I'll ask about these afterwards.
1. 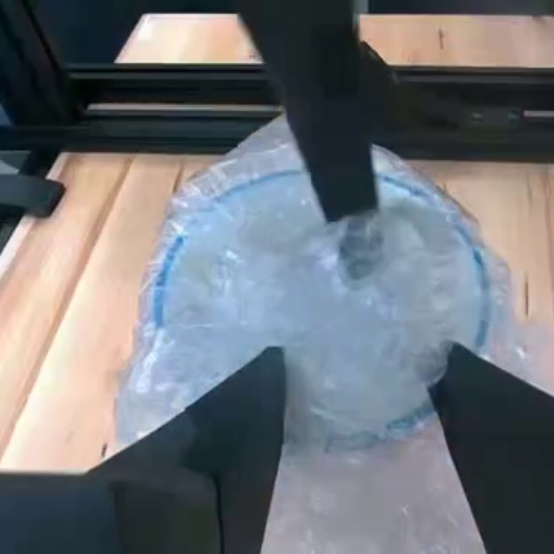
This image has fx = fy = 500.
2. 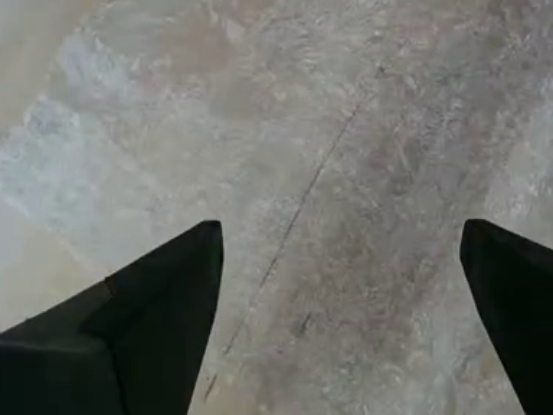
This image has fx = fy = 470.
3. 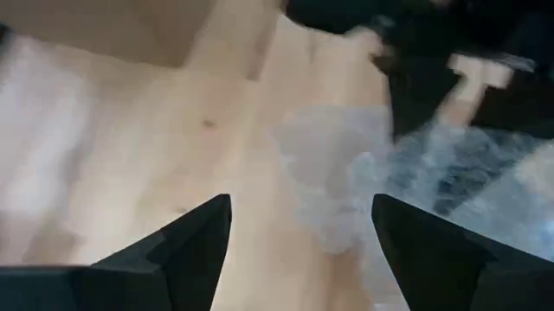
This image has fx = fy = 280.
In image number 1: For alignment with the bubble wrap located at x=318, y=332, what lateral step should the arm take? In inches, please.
0.4 left
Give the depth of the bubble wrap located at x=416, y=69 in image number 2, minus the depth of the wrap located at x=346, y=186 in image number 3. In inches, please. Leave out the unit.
-2.8
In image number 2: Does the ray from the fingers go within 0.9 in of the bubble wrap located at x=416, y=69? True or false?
False
